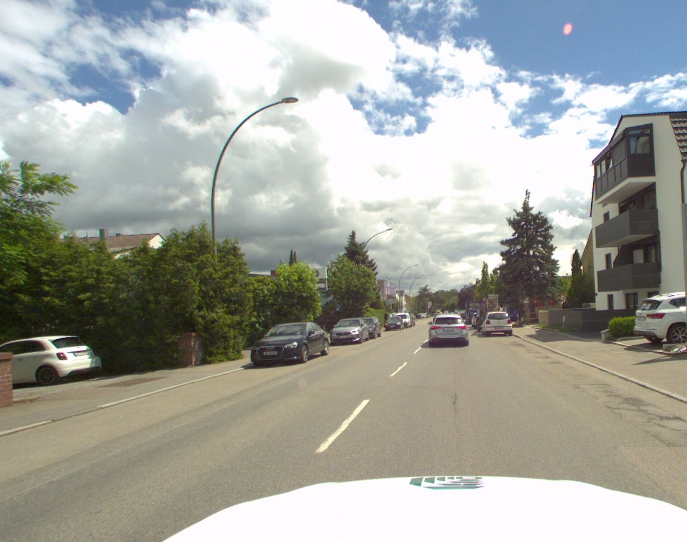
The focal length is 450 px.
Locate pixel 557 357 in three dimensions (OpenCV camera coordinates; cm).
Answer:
(684, 271, 1302)

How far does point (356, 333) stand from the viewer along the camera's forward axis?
80.6 ft

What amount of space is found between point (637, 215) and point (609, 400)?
61.4 feet

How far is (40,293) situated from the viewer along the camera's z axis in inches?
742

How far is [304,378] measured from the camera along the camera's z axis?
12.0 m

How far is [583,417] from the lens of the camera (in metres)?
5.59

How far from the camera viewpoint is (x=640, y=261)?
22.3 metres

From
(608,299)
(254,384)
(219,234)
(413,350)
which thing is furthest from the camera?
(608,299)

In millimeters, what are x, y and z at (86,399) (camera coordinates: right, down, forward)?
(-5416, 2830, 11048)

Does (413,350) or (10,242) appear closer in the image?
(10,242)

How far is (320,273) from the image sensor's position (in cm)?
3407

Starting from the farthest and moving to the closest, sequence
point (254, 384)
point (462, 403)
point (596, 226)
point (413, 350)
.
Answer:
point (596, 226)
point (413, 350)
point (254, 384)
point (462, 403)

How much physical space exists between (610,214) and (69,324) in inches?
1152

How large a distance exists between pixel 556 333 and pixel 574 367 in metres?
13.3

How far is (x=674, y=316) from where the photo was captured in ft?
38.4

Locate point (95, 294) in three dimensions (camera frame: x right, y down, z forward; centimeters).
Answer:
(-847, 91, 1822)

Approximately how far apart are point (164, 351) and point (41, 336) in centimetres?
544

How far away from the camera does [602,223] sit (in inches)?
1129

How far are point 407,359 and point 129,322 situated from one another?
10056mm

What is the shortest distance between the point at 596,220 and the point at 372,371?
1014 inches

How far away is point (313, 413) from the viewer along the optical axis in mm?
7160

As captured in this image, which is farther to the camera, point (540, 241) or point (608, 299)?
point (540, 241)
